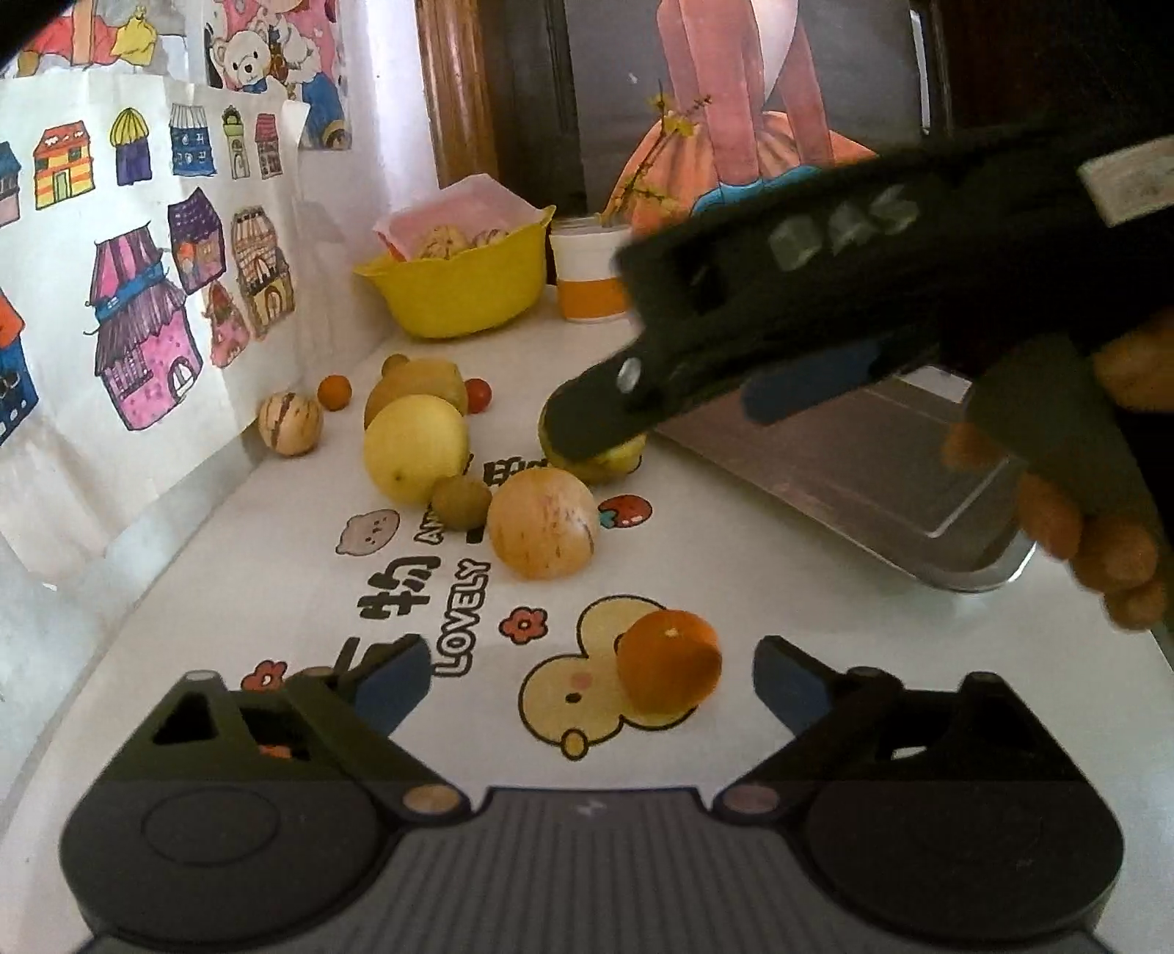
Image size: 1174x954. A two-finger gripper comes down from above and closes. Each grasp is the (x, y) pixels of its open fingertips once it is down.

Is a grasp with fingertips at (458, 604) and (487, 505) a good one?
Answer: No

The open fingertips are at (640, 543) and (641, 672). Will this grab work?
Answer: No

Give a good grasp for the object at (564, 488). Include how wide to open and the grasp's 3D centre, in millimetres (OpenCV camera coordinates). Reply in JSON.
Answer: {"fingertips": [[462, 549], [632, 535]], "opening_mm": 72, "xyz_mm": [-18, 14, 224]}

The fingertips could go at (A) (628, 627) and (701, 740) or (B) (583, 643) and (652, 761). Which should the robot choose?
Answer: A

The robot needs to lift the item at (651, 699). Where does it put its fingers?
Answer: [[583, 674], [754, 675]]

